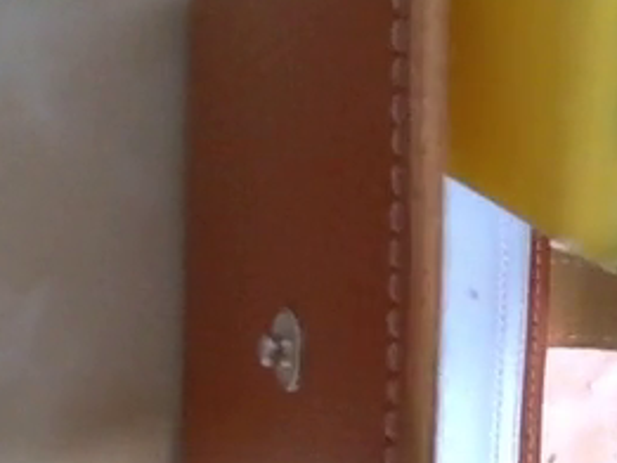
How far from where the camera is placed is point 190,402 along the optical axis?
0.144 metres

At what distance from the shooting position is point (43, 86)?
136 millimetres

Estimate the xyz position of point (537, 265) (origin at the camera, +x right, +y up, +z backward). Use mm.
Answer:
(45, -7, -182)

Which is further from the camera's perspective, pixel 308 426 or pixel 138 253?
pixel 138 253

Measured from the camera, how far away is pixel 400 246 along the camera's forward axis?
0.083m

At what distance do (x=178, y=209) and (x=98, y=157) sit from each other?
0.016m

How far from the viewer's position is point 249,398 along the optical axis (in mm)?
119

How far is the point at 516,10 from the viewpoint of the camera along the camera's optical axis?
80 mm

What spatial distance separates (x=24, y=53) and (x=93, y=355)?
0.147 ft

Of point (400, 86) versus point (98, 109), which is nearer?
point (400, 86)

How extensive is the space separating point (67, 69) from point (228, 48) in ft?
0.085

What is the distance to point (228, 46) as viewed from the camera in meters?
0.129

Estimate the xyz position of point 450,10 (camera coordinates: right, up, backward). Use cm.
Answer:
(1.3, 2.1, -8.9)

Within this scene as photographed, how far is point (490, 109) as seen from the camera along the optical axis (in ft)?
0.278

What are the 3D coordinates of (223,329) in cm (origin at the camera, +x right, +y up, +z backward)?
(-1.2, -1.4, -12.9)

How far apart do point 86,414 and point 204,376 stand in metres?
0.019

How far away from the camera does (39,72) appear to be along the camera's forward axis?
13.6 centimetres

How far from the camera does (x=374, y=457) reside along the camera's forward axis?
8.5 centimetres

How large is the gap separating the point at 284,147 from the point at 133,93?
1.78 inches
